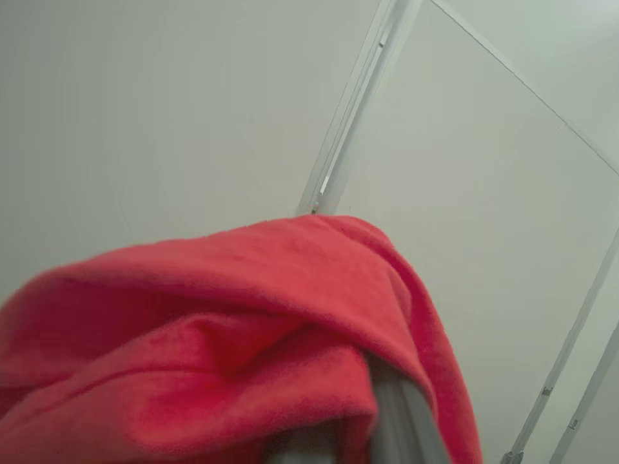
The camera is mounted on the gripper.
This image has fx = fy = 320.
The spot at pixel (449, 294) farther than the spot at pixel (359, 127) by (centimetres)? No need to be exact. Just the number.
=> 14
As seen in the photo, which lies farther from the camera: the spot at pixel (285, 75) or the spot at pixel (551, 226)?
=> spot at pixel (551, 226)
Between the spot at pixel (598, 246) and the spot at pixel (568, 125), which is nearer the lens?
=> spot at pixel (568, 125)
